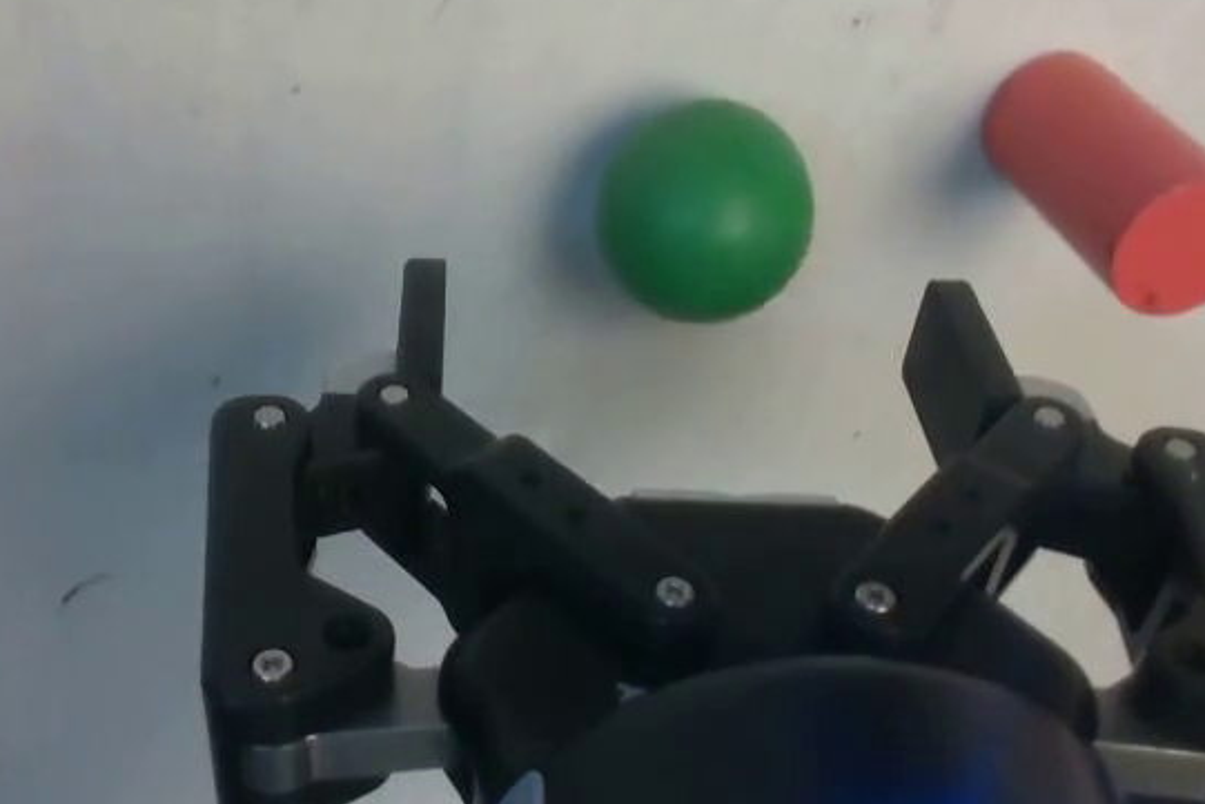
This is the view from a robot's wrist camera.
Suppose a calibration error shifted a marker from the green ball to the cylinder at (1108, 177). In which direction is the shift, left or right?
right

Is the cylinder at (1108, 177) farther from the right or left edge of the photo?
left

